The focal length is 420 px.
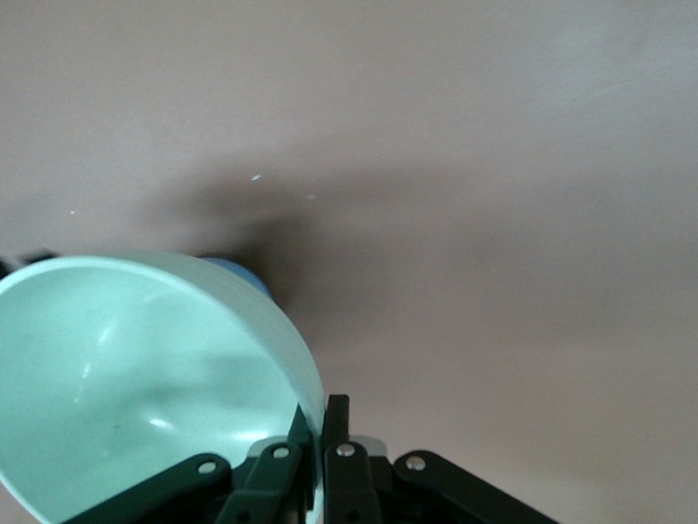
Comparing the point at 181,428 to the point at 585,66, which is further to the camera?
the point at 585,66

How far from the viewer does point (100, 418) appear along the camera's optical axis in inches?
7.03

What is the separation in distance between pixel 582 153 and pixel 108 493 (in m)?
0.365

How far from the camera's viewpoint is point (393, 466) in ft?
0.365

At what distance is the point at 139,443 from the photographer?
18.4 centimetres

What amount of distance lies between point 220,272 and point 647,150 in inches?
12.76

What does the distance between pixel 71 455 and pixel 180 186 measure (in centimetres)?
30.9

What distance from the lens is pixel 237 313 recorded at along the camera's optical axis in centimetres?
12.7

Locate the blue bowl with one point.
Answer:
(235, 268)

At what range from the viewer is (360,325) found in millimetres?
419

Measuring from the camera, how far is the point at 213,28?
0.373 meters

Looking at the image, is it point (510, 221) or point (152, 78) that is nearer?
point (510, 221)

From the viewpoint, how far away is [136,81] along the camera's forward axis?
1.337 feet

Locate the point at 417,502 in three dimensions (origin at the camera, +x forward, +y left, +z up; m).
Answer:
(0.103, -0.016, -0.059)

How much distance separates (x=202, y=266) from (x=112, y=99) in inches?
14.65

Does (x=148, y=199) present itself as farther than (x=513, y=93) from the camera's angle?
Yes

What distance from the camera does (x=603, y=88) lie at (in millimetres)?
308

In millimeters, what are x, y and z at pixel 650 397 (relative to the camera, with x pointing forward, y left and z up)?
(362, -259, -116)
